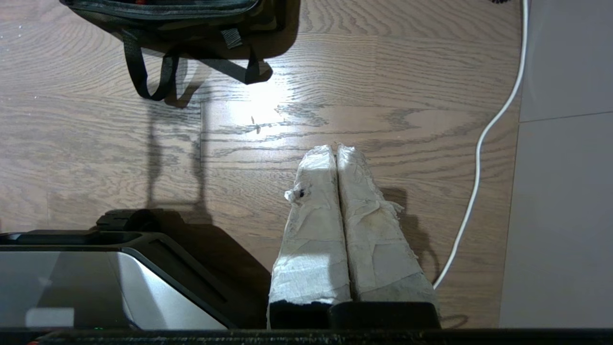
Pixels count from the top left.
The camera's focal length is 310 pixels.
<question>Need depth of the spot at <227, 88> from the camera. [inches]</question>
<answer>~23.1 inches</answer>
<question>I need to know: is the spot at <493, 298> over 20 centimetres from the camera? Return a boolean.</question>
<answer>True</answer>
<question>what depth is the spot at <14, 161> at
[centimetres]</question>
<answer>~60.3 centimetres</answer>
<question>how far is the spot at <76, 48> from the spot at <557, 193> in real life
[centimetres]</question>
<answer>~88.8 centimetres</answer>
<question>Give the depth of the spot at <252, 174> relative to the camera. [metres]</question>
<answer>~0.600 metres</answer>
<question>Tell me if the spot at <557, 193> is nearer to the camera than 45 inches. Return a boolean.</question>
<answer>True</answer>
